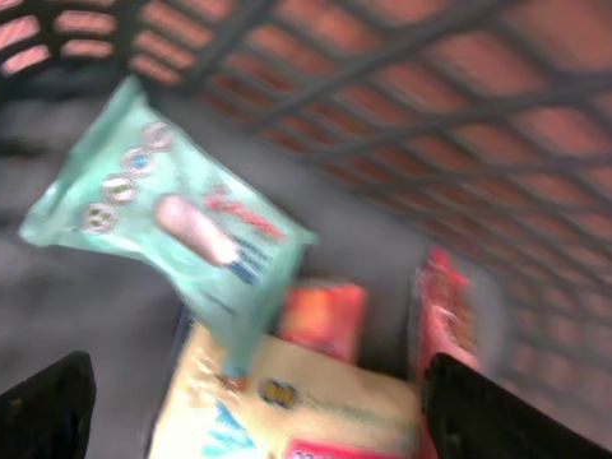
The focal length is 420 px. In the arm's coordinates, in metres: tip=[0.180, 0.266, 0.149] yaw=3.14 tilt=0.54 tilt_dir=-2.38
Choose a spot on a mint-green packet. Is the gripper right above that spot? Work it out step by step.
Mint-green packet: pixel (165, 230)
Going straight down, the gripper lands at: (153, 271)
Error right in the image ≈ 0.001 m
Error up in the image ≈ 0.024 m
Image right, in the arm's axes = (cos(yaw), sin(yaw)) = (cos(3.14), sin(3.14)) = (-1.000, 0.002)
Image up, in the arm's axes = (-sin(yaw), cos(yaw)) = (-0.002, -1.000)
Move = error right × image right + error up × image up = 0.001 × (-1.000, 0.002) + 0.024 × (-0.002, -1.000) = (-0.001, -0.024) m
New position = tip + move = (0.180, 0.266) + (-0.001, -0.024) = (0.179, 0.242) m
Length of the move = √((-0.001)² + (-0.024)²) = 0.024 m
Lined up (within 0.02 m)? 0.024 ≥ 0.02, so no
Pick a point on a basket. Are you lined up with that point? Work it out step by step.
Basket: pixel (418, 89)
Going straight down, the gripper lands at: (153, 271)
Error right in the image ≈ 0.071 m
Error up in the image ≈ 0.077 m
Image right, in the arm's axes = (cos(yaw), sin(yaw)) = (cos(3.14), sin(3.14)) = (-1.000, 0.002)
Image up, in the arm's axes = (-sin(yaw), cos(yaw)) = (-0.002, -1.000)
Move = error right × image right + error up × image up = 0.071 × (-1.000, 0.002) + 0.077 × (-0.002, -1.000) = (-0.071, -0.077) m
New position = tip + move = (0.180, 0.266) + (-0.071, -0.077) = (0.109, 0.189) m
Length of the move = √((-0.071)² + (-0.077)²) = 0.105 m
Lined up (within 0.02 m)? 0.105 ≥ 0.02, so no
